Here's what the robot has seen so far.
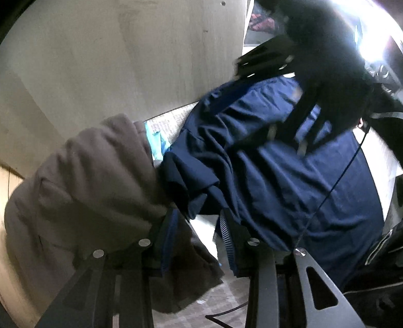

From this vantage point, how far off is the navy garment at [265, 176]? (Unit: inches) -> 10.6 in.
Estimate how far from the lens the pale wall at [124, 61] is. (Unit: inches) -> 6.4 in.
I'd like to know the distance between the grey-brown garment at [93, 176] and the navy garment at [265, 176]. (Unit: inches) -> 10.3 in.
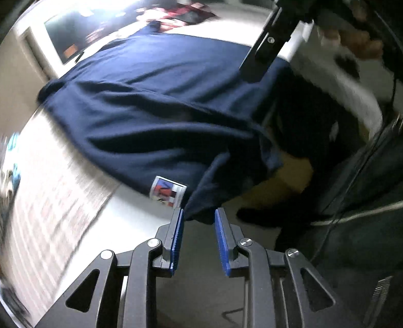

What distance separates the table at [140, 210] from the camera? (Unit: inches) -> 5.8 in.
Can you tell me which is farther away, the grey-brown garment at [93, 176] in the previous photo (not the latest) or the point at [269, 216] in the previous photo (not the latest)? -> The point at [269, 216] in the previous photo (not the latest).
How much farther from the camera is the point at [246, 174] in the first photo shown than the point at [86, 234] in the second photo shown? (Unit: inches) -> 5.3 in.
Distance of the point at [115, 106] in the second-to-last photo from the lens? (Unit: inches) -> 8.6 in.
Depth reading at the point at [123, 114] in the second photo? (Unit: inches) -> 7.3 in.
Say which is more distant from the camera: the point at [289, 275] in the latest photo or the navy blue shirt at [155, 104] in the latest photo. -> The navy blue shirt at [155, 104] in the latest photo.
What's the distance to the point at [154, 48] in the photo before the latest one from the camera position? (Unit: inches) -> 6.6 in.
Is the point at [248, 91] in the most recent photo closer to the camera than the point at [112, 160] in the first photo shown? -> No.
